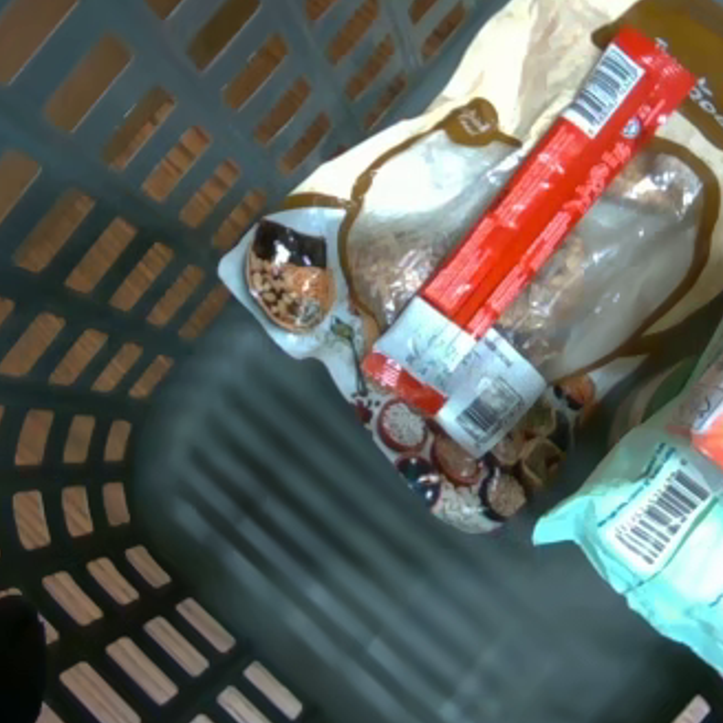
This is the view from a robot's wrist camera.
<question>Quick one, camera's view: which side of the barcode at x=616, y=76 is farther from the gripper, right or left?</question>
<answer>right</answer>
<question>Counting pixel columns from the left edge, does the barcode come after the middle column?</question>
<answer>yes</answer>
